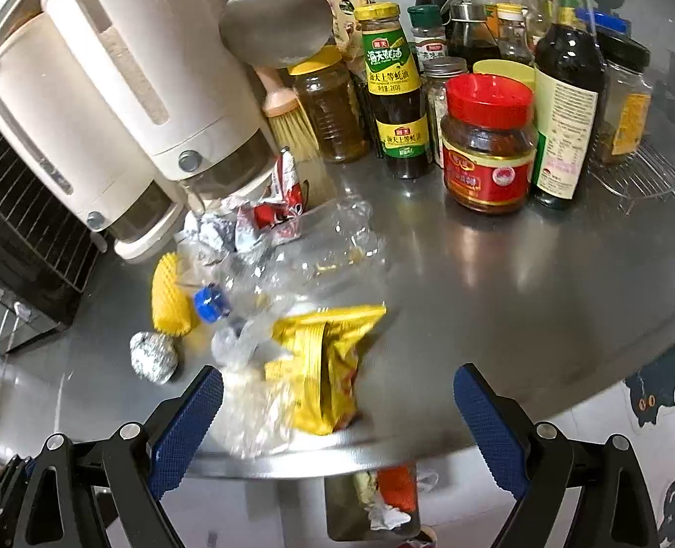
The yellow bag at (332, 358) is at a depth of 18.4 centimetres.
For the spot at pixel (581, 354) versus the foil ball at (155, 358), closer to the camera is the spot at pixel (581, 354).
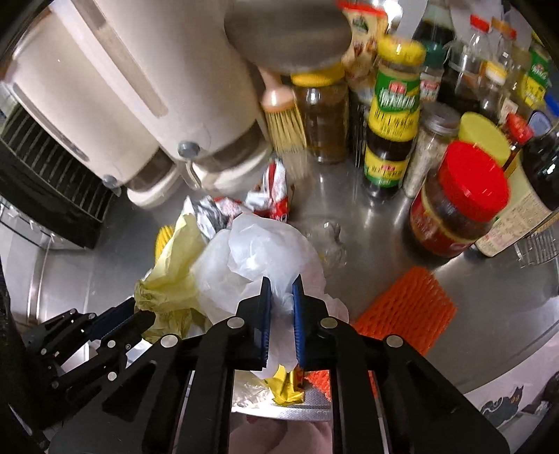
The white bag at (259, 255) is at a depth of 12.4 centimetres.
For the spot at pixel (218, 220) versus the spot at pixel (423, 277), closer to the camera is the spot at pixel (423, 277).
